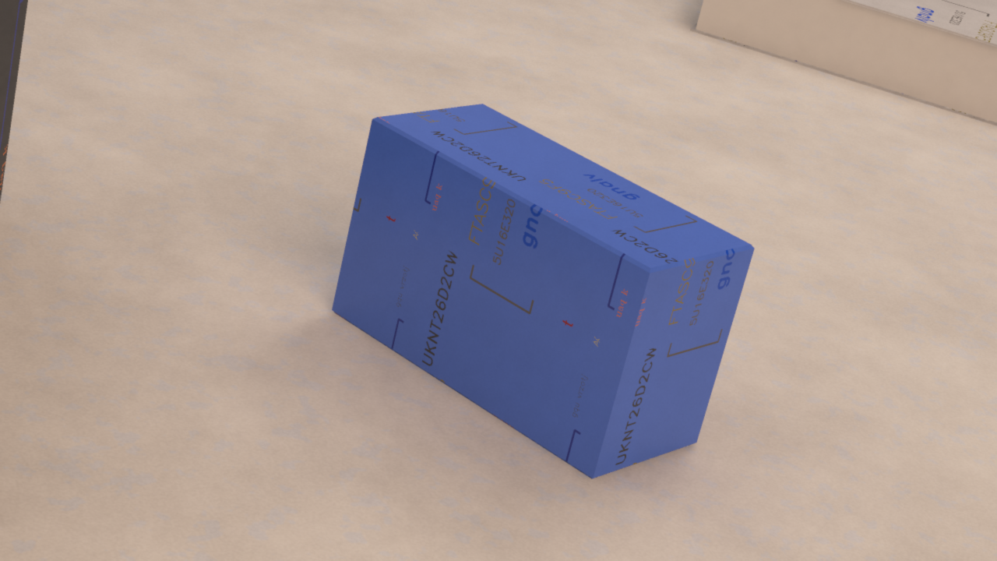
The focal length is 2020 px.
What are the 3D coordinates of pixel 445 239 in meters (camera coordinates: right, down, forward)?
(-0.013, -0.010, 0.493)

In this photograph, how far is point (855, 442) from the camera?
1.719ft

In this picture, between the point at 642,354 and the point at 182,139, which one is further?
the point at 182,139

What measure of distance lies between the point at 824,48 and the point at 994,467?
1.150 ft

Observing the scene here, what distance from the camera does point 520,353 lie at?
1.580 feet

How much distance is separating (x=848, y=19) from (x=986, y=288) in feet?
0.72

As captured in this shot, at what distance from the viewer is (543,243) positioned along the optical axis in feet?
1.55

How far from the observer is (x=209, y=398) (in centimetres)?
46.7

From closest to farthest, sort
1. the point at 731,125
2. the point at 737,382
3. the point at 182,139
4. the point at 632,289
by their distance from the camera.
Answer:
the point at 632,289
the point at 737,382
the point at 182,139
the point at 731,125

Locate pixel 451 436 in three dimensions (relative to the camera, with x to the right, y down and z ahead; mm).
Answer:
(-11, 37, 477)

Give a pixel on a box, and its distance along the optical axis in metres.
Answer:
(540, 284), 0.474 metres

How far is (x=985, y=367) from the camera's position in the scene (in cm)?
59.1

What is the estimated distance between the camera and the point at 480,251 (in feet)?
1.59

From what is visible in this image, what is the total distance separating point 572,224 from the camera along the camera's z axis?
46.6 cm

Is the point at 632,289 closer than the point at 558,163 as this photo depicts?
Yes

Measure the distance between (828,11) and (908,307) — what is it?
252 millimetres

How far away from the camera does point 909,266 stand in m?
0.66

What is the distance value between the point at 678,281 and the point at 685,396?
3.8 cm
